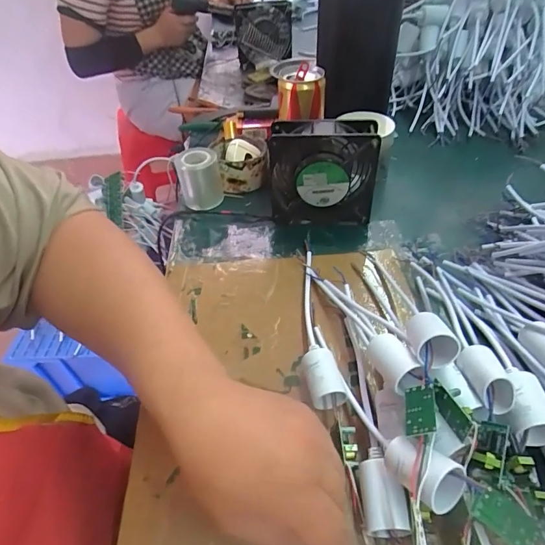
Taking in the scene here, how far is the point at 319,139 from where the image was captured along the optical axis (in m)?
0.43

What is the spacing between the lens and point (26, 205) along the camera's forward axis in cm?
30.0

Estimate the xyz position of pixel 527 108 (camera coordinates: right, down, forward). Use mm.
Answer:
(408, -262, 652)

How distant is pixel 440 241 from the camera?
0.48 metres

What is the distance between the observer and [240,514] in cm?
22.9

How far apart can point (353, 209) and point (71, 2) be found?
0.98 meters

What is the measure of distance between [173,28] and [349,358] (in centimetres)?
107.6

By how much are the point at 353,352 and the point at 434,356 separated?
0.10 meters

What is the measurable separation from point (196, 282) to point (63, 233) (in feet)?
0.52

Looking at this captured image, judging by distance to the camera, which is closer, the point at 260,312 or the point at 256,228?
the point at 260,312

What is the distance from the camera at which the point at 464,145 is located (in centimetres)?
64.7

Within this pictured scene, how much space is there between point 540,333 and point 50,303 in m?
0.39

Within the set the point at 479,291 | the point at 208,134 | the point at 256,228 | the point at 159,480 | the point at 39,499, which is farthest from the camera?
the point at 208,134

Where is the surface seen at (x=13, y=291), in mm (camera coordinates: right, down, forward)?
(-194, 14, 307)

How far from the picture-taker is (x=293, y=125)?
1.480 ft

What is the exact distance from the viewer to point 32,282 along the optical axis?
1.031 ft

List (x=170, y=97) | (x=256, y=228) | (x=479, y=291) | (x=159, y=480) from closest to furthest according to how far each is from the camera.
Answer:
1. (x=159, y=480)
2. (x=479, y=291)
3. (x=256, y=228)
4. (x=170, y=97)

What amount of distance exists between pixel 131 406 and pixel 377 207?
1.315ft

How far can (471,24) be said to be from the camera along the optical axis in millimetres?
642

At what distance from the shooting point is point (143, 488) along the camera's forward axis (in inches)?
11.92

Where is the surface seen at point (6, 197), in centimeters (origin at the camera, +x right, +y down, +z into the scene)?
(-18.5, -5.2, 28.4)

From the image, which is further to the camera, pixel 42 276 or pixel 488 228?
pixel 488 228

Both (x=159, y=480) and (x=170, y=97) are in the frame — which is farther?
(x=170, y=97)
